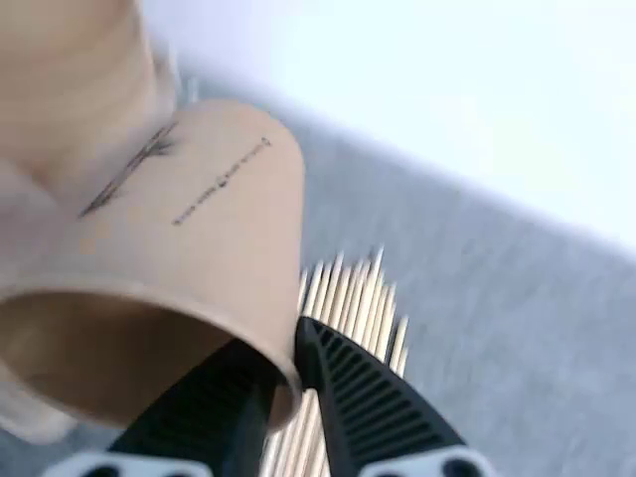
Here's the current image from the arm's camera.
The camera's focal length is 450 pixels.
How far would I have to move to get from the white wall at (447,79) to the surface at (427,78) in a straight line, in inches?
about 0.6 inches
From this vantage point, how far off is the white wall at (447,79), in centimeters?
about 36.1 centimeters
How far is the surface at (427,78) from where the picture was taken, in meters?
about 0.364 meters
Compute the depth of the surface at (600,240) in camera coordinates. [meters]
about 0.438 meters
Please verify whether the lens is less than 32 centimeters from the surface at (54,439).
yes
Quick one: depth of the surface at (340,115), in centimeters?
about 41.3 centimeters
